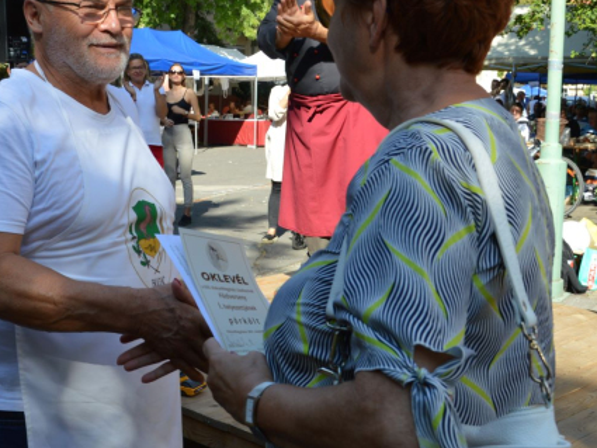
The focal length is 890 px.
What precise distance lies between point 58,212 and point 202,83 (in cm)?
2933

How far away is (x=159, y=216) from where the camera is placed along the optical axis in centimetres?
226

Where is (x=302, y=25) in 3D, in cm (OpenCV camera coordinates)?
(1, -69, 312)

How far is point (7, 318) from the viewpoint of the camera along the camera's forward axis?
6.09 ft

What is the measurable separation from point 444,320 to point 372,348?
0.10 meters

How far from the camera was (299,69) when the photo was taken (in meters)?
3.91

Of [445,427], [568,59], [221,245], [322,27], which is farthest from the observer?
[568,59]

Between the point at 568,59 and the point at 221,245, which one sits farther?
the point at 568,59

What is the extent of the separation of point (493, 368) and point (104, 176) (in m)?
1.11

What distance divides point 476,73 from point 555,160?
6383 millimetres

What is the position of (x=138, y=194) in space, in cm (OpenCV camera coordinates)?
(-40, -7, 217)

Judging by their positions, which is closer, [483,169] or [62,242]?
[483,169]

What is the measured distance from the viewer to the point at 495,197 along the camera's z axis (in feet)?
4.00

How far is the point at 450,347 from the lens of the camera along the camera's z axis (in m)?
1.19

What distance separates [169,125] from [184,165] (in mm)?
573

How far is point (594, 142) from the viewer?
15344 millimetres

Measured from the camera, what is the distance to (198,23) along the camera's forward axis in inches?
1298

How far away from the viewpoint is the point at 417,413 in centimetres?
118

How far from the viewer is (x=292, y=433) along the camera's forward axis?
4.24 ft

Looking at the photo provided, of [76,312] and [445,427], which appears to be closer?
[445,427]

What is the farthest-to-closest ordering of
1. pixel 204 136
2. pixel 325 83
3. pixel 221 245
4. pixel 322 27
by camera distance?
pixel 204 136, pixel 325 83, pixel 322 27, pixel 221 245

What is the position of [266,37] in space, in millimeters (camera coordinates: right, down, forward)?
(-141, -812, 3856)

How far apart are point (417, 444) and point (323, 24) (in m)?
2.21
